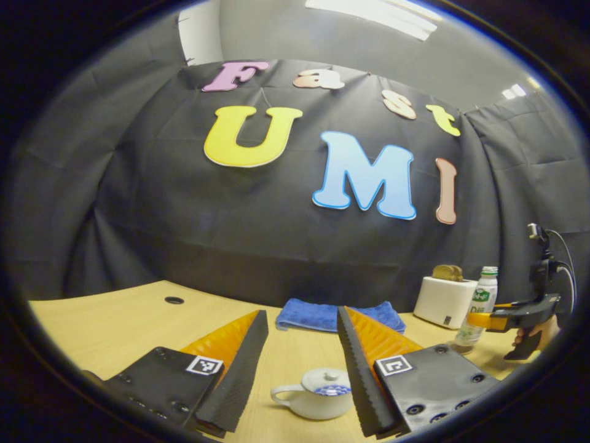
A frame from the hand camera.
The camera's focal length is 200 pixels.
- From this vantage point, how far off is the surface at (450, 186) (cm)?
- Around 63.7cm
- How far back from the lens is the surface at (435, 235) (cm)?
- Around 59.8cm
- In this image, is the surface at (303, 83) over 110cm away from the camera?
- No
